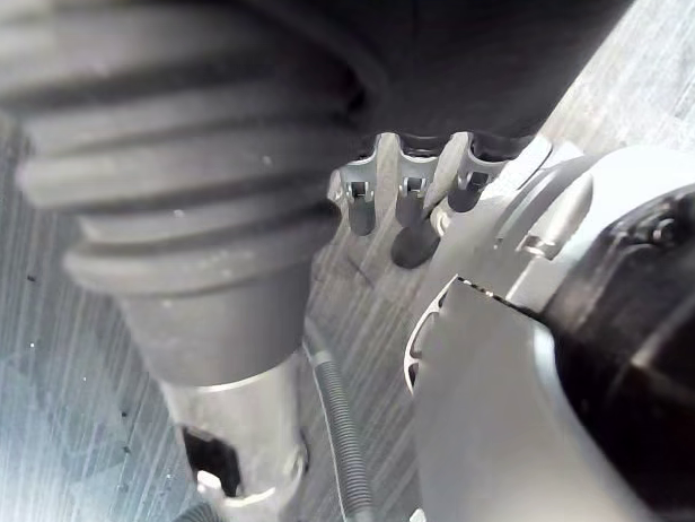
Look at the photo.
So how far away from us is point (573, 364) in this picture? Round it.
9cm
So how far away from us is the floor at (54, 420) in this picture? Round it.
78cm
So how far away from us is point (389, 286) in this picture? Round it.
60cm
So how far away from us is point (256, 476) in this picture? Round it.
7cm
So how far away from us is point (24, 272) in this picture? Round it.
71cm
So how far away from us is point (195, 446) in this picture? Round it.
6cm
